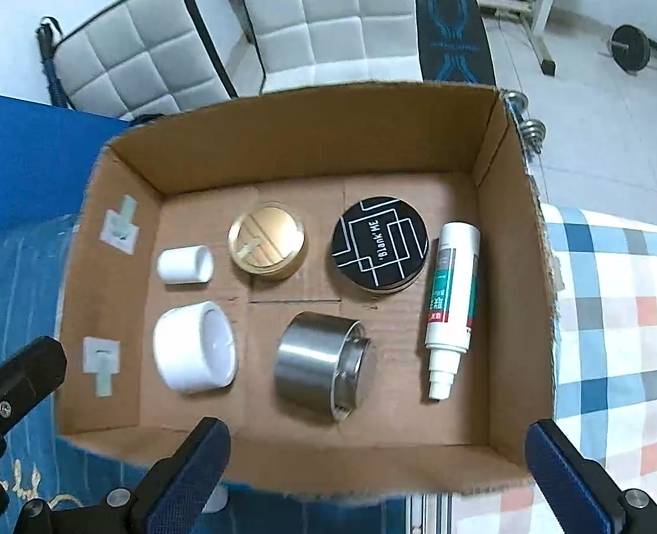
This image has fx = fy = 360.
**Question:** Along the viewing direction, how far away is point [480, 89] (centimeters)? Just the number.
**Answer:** 20.4

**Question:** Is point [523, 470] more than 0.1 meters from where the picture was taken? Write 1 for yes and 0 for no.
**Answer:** 1

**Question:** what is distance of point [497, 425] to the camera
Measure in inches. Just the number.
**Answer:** 8.3

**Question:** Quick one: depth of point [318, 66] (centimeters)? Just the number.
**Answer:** 81.2

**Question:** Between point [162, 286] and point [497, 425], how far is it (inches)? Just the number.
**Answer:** 12.4

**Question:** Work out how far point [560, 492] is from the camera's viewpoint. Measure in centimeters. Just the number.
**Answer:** 6.4

